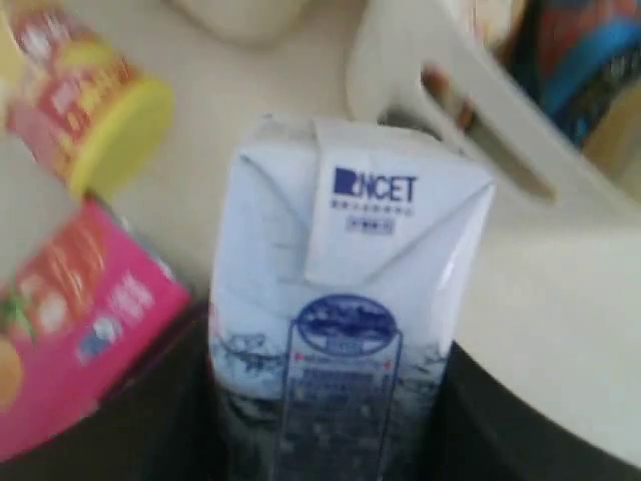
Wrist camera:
Q: I'd like the distance from the camera to the spot at (161, 314).
A: Around 232 millimeters
Q: How far does the spot at (599, 323) lie from the point of view of this shot?
A: Around 336 millimeters
Q: depth of the spot at (504, 96)
A: Around 183 millimeters
